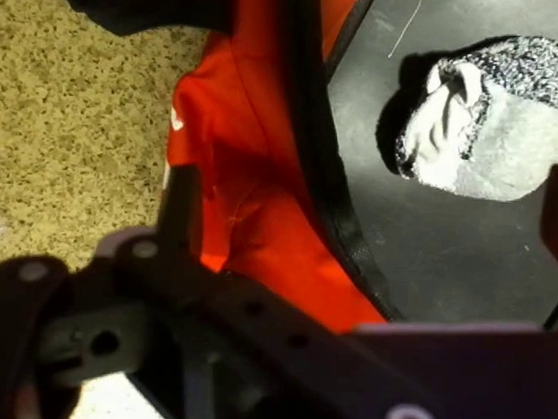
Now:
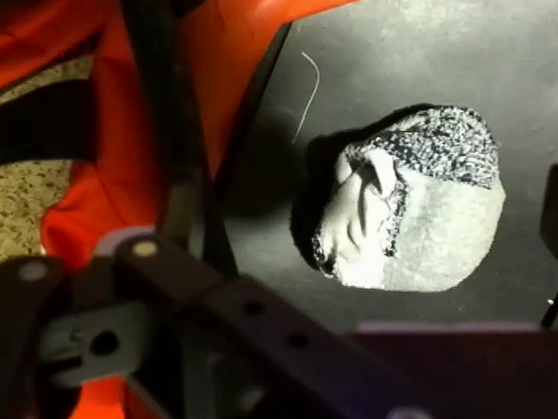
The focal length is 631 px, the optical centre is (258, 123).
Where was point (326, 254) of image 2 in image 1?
[407, 154]
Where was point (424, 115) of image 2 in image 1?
[514, 42]
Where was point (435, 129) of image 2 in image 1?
[522, 54]
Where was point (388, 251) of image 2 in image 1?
[465, 154]
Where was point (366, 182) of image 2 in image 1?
[453, 93]
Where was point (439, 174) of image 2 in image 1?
[521, 93]
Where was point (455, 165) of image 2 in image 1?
[537, 86]
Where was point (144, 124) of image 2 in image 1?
[273, 11]
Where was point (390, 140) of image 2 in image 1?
[480, 57]
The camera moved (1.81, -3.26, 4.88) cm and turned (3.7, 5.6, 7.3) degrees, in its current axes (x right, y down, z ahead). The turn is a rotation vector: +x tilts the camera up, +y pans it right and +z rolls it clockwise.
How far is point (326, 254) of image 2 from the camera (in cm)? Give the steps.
Match in image 1: (407, 154)
Lens distortion: small
With the camera's turn undone = (407, 154) rotated by (-3.7, -5.6, -7.3) degrees = (349, 179)
Shift in y = 179 - 254 = -75 px
Pixels from centre = 179 - 123 = 56 px
Depth = (focal length * move down - pixels from centre * move ahead) / shift = (631 * (-3.26) - 56 * 4.88) / (-75) = (-2057.06 - 273.28) / (-75) = -2330.34 / (-75) = 31.1 cm
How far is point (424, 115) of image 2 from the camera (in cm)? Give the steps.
Match in image 1: (514, 42)
Lens distortion: small
With the camera's turn undone = (514, 42) rotated by (-3.7, -5.6, -7.3) degrees = (434, 58)
Shift in y = 58 - 115 = -57 px
Pixels from centre = 58 - 123 = -65 px
Depth = (focal length * move down - pixels from centre * move ahead) / shift = (631 * (-3.26) - (-65) * 4.88) / (-57) = (-2057.06 - (-317.2)) / (-57) = -1739.86 / (-57) = 30.5 cm
